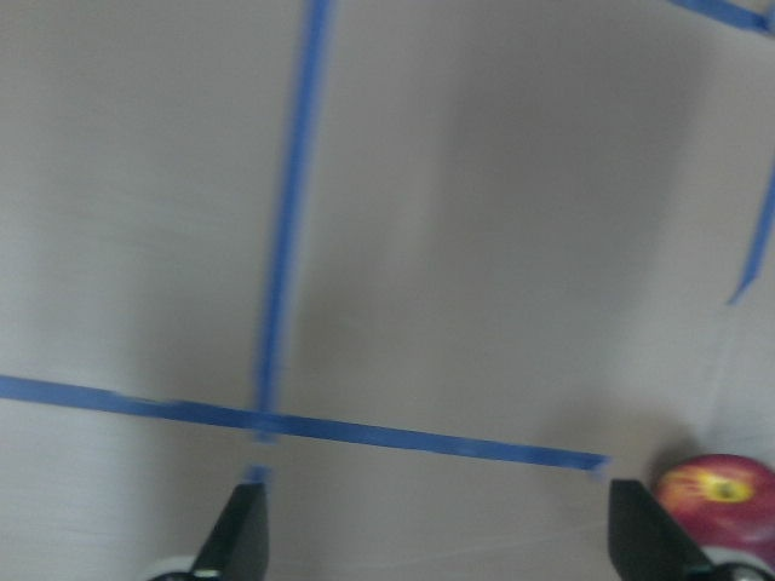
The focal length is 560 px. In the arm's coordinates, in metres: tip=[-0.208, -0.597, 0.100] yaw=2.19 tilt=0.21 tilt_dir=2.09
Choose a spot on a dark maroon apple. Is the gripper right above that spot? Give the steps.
Dark maroon apple: at (719, 495)
Where the gripper would land: (370, 385)
Error right in the picture ~ 0.166 m
Error up in the picture ~ -0.060 m
Picture right, in the arm's axes = (cos(yaw), sin(yaw)) = (cos(2.19), sin(2.19)) = (-0.580, 0.814)
Picture up, in the arm's axes = (-sin(yaw), cos(yaw)) = (-0.814, -0.580)
Move = error right * picture right + error up * picture up = 0.166 * (-0.580, 0.814) + (-0.060) * (-0.814, -0.580) = (-0.047, 0.170) m
Target = tip + move = (-0.208, -0.597) + (-0.047, 0.170) = (-0.255, -0.427) m
Length of the move = sqrt((-0.047)**2 + 0.170**2) = 0.176 m
Lined up (within 0.02 m)? 0.176 >= 0.02, so no
